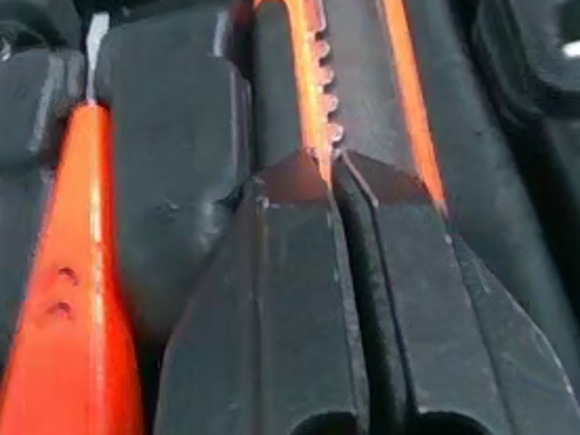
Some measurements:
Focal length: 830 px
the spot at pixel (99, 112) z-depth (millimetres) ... 113
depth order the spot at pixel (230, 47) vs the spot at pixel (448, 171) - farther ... spot at pixel (230, 47)
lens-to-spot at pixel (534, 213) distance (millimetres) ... 86
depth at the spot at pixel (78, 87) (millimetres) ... 117
